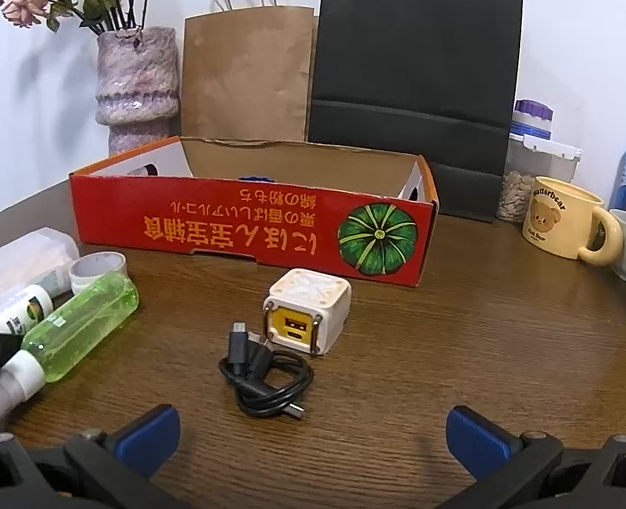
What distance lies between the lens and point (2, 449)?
0.062m

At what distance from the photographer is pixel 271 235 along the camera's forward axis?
0.323m

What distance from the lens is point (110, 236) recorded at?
35.6 centimetres

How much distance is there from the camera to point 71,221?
1.406 feet

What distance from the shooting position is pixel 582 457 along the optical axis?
70 mm

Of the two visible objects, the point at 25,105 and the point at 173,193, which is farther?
the point at 25,105

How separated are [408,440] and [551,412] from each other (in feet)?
0.309

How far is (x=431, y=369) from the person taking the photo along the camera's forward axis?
0.750ft

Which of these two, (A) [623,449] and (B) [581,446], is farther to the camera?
(B) [581,446]

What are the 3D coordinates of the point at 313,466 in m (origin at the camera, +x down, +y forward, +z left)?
(0.091, 0.161, 0.000)

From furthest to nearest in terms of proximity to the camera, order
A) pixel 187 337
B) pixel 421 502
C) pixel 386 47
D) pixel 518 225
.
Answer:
pixel 518 225 > pixel 386 47 > pixel 187 337 > pixel 421 502

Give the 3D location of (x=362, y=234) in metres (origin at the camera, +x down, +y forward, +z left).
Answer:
(-0.016, 0.307, -0.037)

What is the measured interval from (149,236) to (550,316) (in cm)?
35.2

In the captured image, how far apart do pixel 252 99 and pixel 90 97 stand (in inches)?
14.33

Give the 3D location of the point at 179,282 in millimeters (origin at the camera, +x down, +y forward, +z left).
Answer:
(20, 304, 102)

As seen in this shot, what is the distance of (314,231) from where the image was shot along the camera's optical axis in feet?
1.032

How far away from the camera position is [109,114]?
52.8 cm

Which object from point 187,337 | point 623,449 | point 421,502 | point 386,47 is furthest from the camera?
point 386,47

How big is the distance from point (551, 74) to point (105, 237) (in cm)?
64.6

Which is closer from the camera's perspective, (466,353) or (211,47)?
(466,353)

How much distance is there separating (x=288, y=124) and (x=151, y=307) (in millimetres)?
366

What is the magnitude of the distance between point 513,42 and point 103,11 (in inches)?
22.42

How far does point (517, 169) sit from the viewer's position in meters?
0.492
